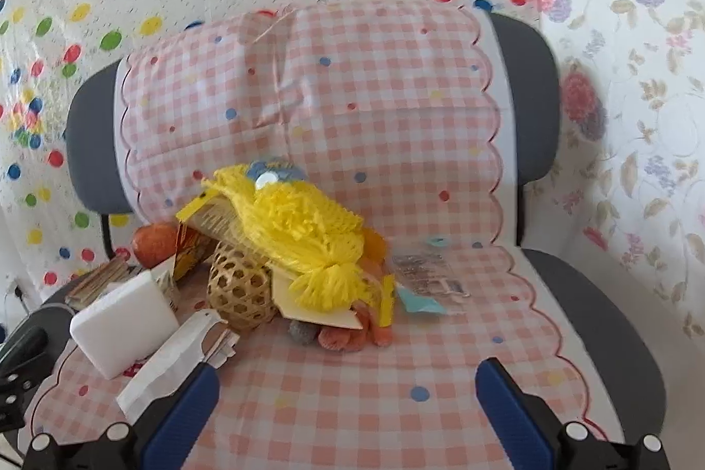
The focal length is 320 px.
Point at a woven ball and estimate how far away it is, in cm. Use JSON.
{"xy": [239, 294], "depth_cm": 26.8}
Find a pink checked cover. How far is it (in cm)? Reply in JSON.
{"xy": [347, 420], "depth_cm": 21.5}
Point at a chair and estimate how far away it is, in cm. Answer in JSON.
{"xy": [600, 322], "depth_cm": 26.0}
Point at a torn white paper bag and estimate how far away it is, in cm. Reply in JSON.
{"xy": [171, 369], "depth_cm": 23.1}
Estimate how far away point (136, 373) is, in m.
0.25
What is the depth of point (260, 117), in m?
0.35
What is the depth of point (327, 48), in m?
0.33
